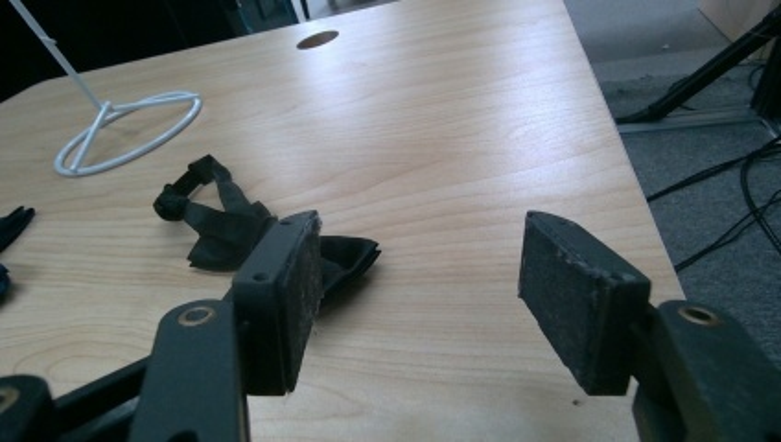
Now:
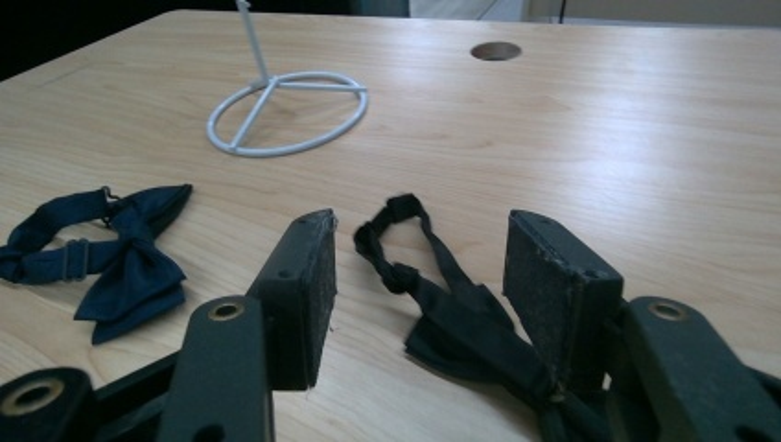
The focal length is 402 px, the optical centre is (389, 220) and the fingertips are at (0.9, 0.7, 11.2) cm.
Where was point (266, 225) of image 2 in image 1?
[99, 219]
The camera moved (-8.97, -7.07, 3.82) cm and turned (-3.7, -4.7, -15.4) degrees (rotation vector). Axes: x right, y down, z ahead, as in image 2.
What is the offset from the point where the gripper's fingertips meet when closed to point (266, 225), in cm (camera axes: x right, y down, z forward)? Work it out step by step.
Same point in image 1: (99, 219)
Lens distortion: small
Corrected for the turn = (99, 219) rotated by (3.7, 4.7, 15.4) degrees = (157, 125)
Parallax in x = 157 - 266 = -109 px
Pixels from centre = 157 - 389 = -232 px
Depth = (focal length * move right - pixels from centre * move ahead) / parallax = (402 * (-8.97) - (-232) * 3.82) / (-109) = (-3605.94 - (-886.24)) / (-109) = -2719.7 / (-109) = 25.0 cm
Right of the camera = (x - centre x) * depth / focal length = (266 - 389) * 25.0 / 402 = -7.6 cm
Down from the camera = (y - centre y) * depth / focal length = (225 - 220) * 25.0 / 402 = 0.3 cm
Offset = (right, down, depth) - fingertips = (-7.6, 0.3, 25.0) - (0.9, 0.7, 11.2) = (-8.5, -0.4, 13.8) cm
Would closing now pinch that exact spot? no
